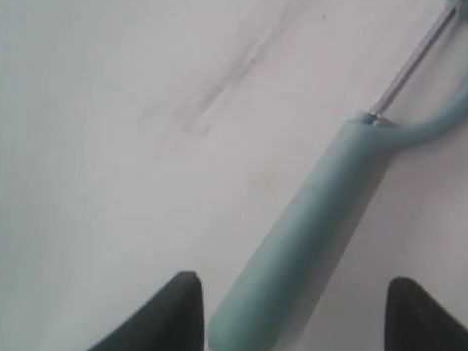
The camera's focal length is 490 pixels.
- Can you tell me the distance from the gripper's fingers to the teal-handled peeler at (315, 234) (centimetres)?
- 4.8 centimeters.
